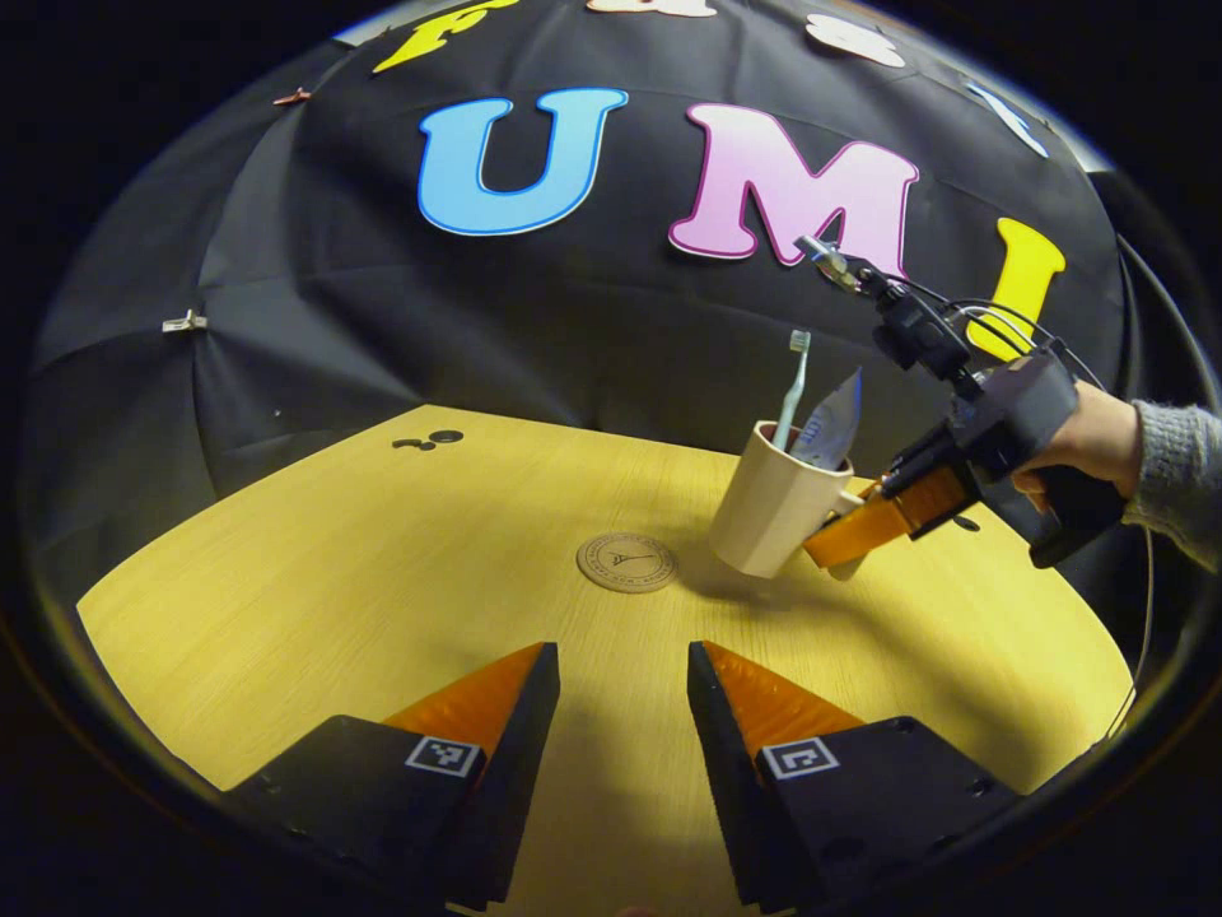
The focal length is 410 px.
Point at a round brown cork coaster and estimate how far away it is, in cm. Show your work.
Position in the image: (628, 562)
Edge pixels: (577, 562), (676, 562)
Apparent span = 676 - 577 = 99 px
Real span: about 9.2 cm
Distance from the camera = focal length * real span / apparent span = 410 * 9.2 / 99 = 38.1 cm
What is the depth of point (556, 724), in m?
0.191
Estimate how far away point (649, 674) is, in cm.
24.1
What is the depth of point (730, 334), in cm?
54.0
